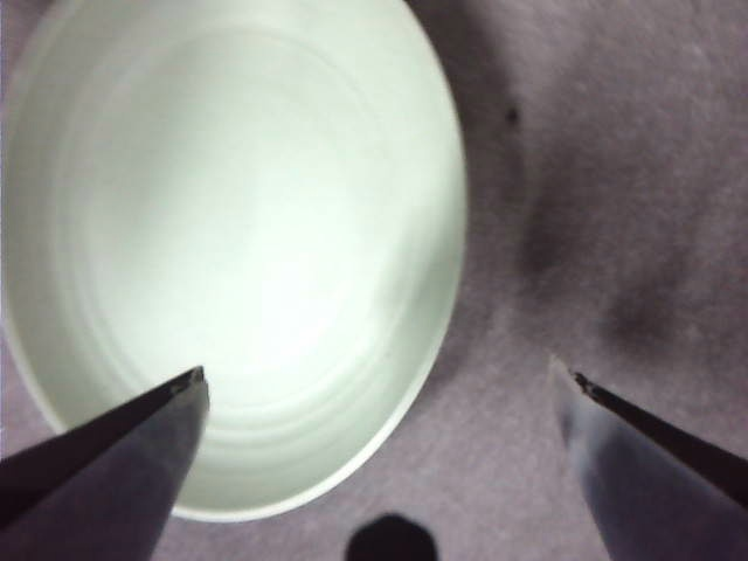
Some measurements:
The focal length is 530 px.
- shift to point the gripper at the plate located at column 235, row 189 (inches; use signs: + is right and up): [-2, 1]
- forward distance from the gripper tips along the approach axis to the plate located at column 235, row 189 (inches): 3
